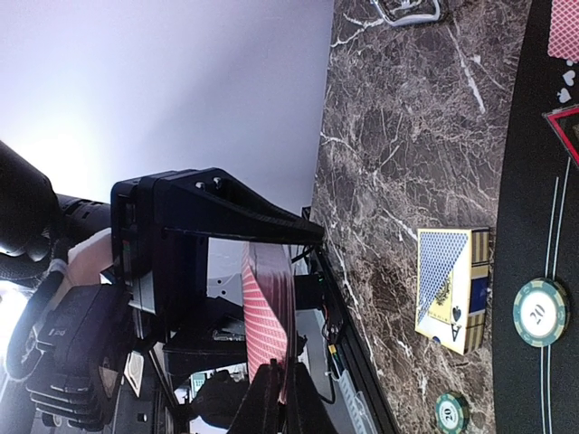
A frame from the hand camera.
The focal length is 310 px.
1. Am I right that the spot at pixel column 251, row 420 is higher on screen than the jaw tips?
no
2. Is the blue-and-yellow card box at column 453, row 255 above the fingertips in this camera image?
yes
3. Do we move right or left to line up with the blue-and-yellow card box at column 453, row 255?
right
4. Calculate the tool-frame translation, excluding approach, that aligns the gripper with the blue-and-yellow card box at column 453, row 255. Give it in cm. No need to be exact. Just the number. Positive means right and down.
(12, 2)
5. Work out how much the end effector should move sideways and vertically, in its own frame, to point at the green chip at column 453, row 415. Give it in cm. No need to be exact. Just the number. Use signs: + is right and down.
(14, 14)
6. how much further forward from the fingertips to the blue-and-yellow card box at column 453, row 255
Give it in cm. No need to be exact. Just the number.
10
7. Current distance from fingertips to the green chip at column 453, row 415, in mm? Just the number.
204
